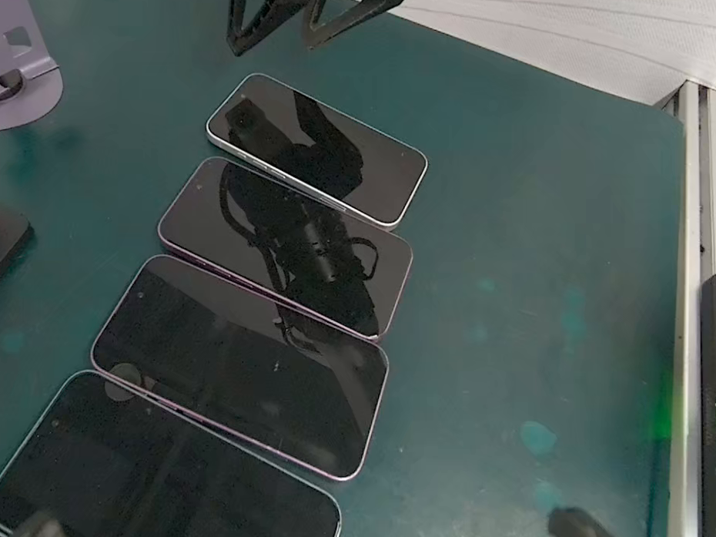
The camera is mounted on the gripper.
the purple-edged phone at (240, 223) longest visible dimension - 15.0 cm
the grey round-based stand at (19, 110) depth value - 35.6 cm
